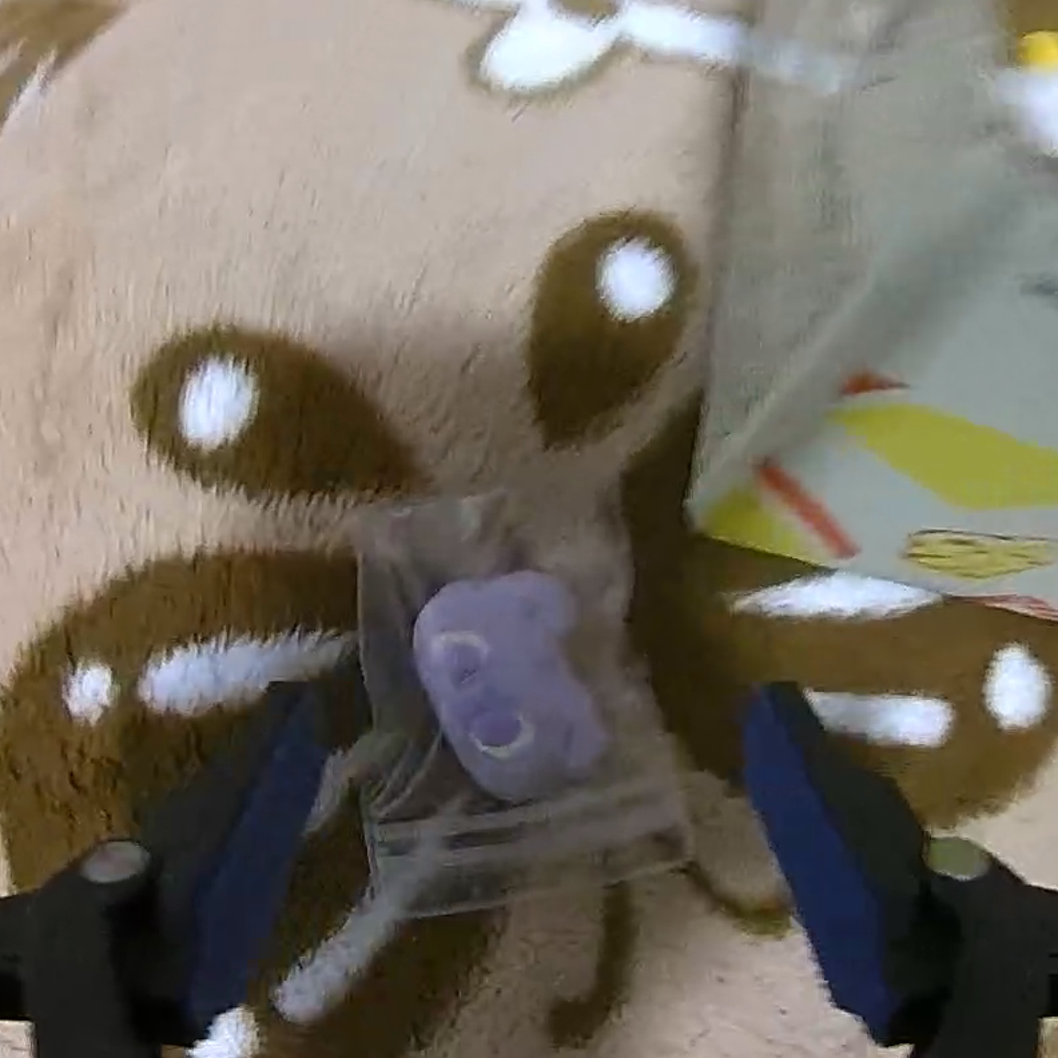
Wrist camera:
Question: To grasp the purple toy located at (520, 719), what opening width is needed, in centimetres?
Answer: Best guess: 2.6 cm.

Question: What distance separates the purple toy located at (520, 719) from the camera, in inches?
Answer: The purple toy located at (520, 719) sits about 5.6 in away.

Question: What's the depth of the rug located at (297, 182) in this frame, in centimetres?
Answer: Around 18.1 cm.

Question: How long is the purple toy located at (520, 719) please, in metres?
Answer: close to 0.042 m

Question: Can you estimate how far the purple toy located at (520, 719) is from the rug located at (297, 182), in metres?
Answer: Approximately 0.131 m.

